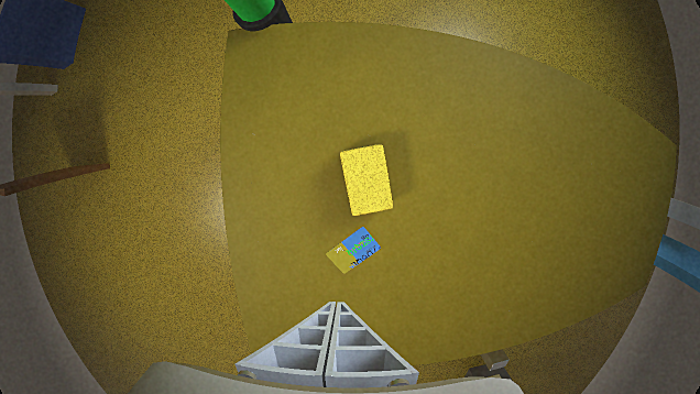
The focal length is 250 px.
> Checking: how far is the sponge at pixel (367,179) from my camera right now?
Around 36.8 centimeters.
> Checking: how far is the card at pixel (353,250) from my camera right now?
Around 43.6 centimeters.
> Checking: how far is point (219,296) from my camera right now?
Around 125.2 centimeters.
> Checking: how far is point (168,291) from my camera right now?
Around 125.1 centimeters.
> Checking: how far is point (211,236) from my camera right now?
Around 116.4 centimeters.
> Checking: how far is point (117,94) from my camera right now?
Around 95.4 centimeters.
